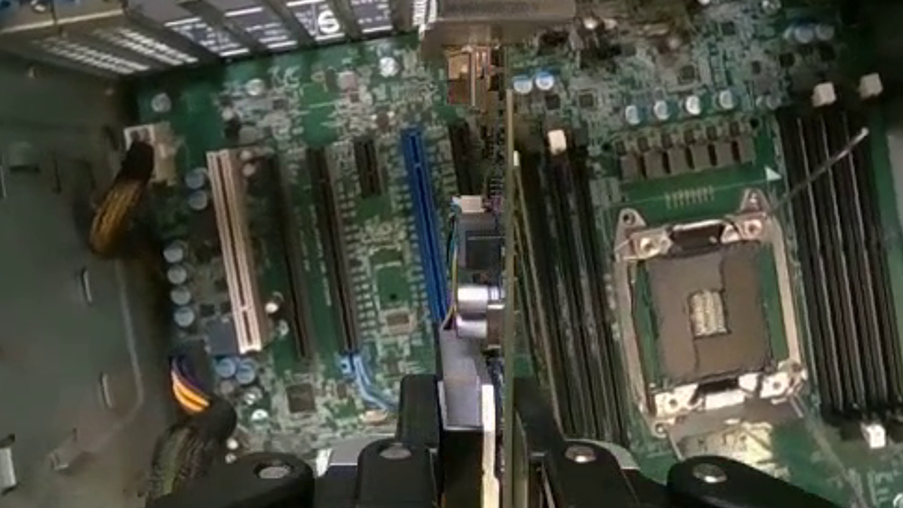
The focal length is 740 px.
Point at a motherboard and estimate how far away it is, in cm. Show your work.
Pixel: (712, 304)
Edge pixels: (168, 330), (895, 223)
Span in pixels = sqrt((895 - 168)^2 + (330 - 223)^2) = 735 px
Actual span ≈ 32.4 cm
Depth = focal length * actual span / span in pixels = 740 * 32.4 / 735 = 32.6 cm
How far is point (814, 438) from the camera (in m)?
0.320
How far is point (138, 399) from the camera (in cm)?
28.8
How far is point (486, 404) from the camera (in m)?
0.129
